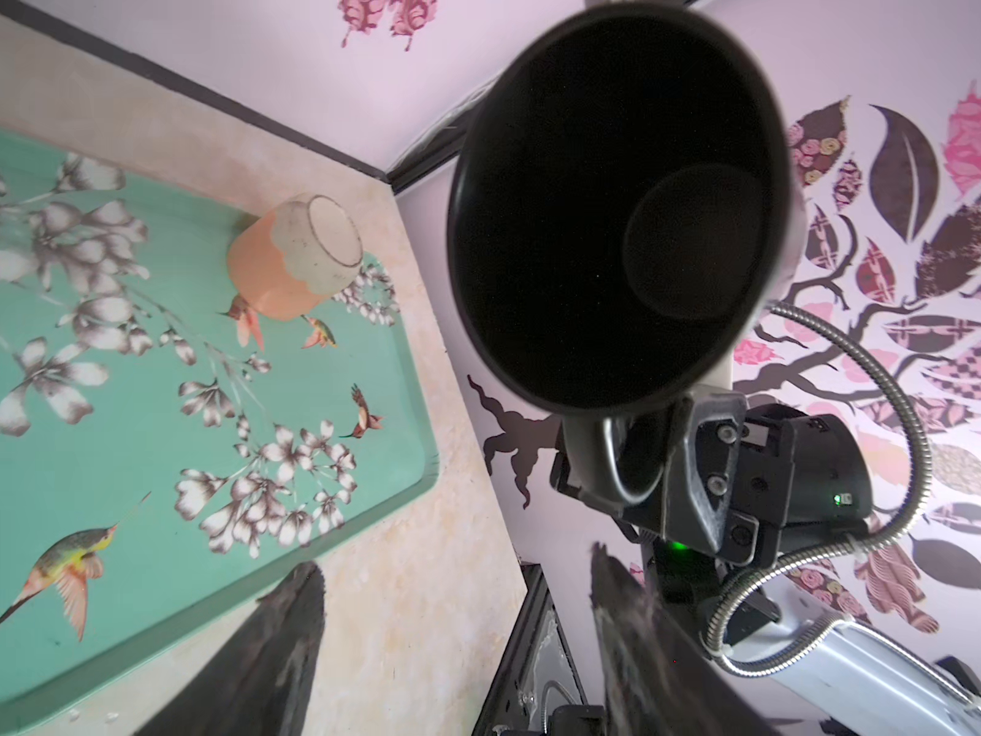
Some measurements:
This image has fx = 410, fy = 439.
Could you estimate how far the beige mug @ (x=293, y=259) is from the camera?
About 14.0 inches.

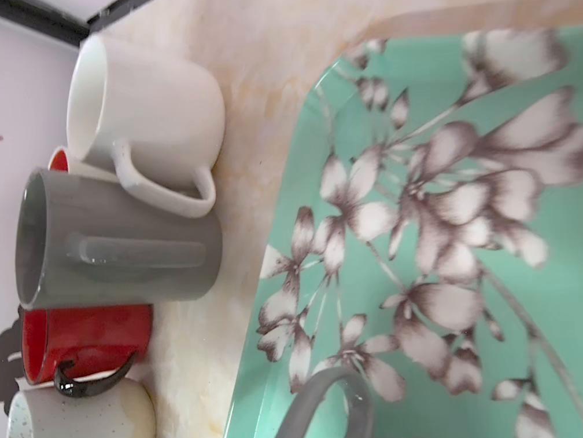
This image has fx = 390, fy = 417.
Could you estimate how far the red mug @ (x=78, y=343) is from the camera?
About 12.3 inches.

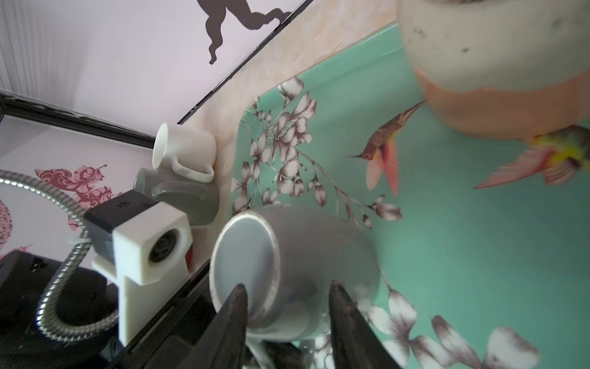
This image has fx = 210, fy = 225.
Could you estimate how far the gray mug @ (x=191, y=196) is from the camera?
About 12.9 inches.

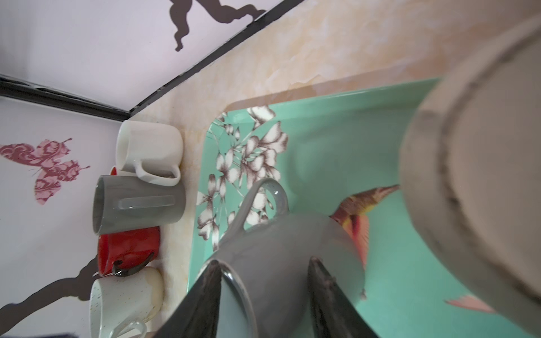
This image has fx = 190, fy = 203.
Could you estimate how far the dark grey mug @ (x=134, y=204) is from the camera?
About 9.9 inches.

